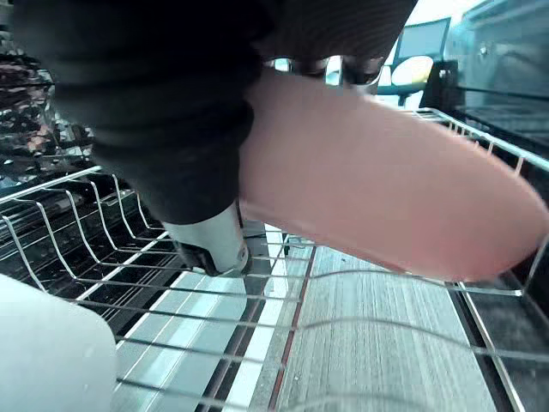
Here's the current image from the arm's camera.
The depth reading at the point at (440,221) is 7.5 cm.
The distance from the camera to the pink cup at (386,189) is 7.1 cm.
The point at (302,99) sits 6.4 cm from the camera.
